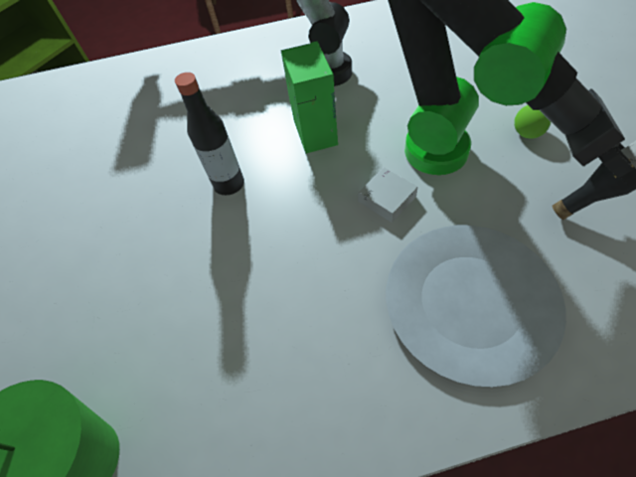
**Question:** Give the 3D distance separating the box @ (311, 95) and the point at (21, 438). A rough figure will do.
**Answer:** 60 cm

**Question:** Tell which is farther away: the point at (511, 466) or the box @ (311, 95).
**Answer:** The point at (511, 466)

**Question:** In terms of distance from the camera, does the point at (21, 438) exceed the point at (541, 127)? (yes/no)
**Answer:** No

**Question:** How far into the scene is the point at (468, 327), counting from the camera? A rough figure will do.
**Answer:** 61 cm

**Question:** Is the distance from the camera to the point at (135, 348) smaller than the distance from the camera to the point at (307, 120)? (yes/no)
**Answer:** Yes

